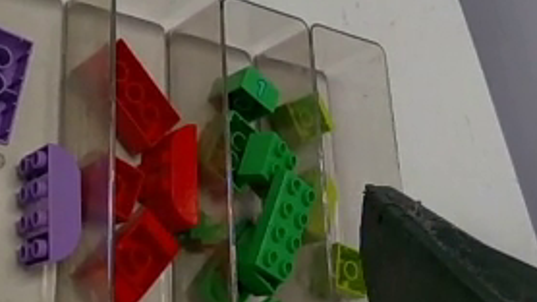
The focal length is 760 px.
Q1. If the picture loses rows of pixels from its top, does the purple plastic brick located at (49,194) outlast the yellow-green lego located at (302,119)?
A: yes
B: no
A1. A

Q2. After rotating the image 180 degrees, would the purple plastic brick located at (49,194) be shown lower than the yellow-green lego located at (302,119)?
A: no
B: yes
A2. A

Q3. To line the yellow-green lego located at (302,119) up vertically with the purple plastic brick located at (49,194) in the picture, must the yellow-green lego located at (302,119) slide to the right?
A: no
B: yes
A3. A

